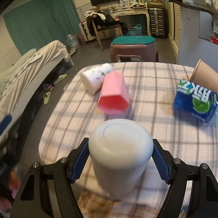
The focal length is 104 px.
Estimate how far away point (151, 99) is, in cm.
24.1
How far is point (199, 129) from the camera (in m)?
0.175
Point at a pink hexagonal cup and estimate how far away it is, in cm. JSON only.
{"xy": [114, 94], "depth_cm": 18.9}
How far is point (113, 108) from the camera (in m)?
0.219
